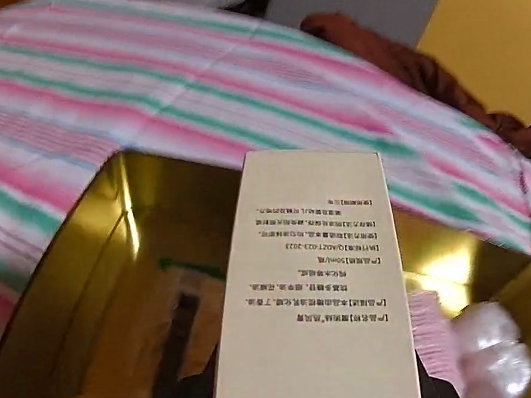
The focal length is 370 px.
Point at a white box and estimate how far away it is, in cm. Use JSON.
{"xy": [317, 358], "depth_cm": 8.6}
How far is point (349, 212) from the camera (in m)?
0.113
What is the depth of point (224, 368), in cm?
8.4
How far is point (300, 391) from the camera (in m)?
0.081
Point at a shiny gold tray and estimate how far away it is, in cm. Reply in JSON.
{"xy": [147, 209], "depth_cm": 21.0}
